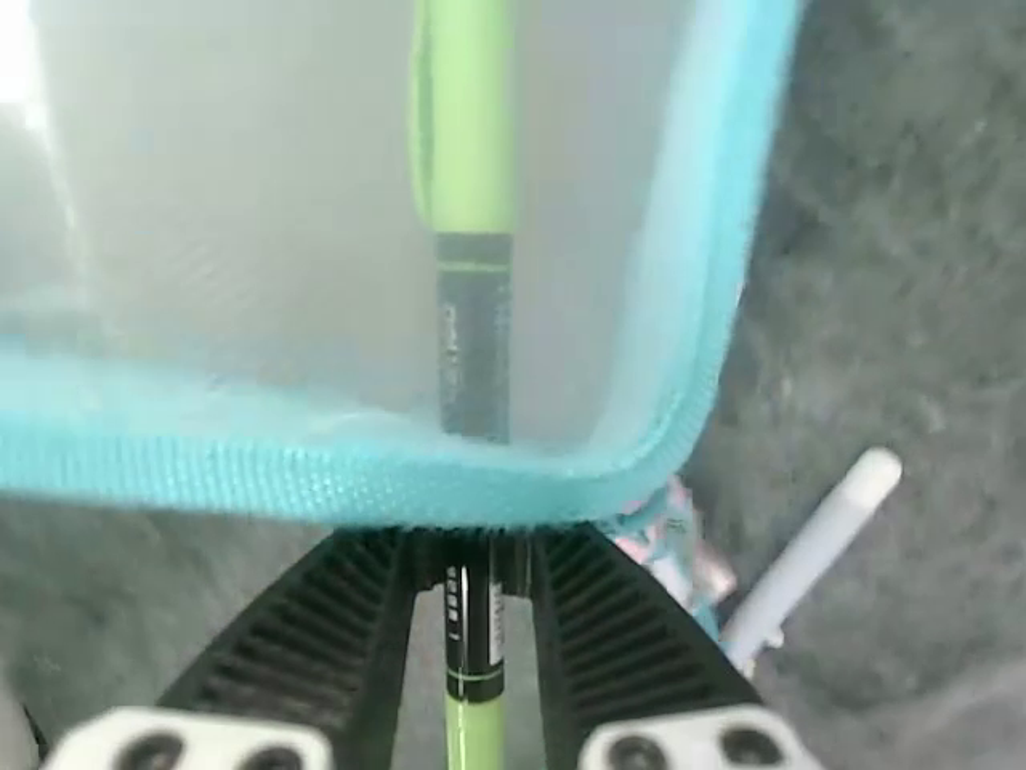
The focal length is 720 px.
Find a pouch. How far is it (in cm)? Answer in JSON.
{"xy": [241, 241], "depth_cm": 16.2}
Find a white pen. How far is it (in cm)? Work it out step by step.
Location: (810, 554)
Edges: (791, 541), (828, 570)
Apparent size = sqrt((828 - 791)^2 + (570 - 541)^2) = 47 px
Physical size ≈ 1.5 cm
Distance from the camera = focal length * physical size / apparent size = 720 * 1.5 / 47 = 23.0 cm
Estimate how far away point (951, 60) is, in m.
0.162
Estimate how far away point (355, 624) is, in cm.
9.2
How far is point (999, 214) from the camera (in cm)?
17.5
